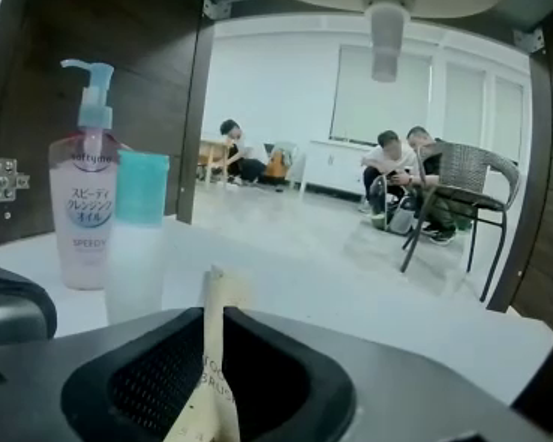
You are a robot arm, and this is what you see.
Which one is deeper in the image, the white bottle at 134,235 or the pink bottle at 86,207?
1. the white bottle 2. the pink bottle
2. the pink bottle
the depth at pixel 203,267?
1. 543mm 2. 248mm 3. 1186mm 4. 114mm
2. 248mm
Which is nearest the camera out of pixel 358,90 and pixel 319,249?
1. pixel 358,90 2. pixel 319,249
2. pixel 319,249
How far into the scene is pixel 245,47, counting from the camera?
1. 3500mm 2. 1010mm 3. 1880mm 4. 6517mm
1. 3500mm
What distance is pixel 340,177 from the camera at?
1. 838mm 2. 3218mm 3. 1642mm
2. 3218mm
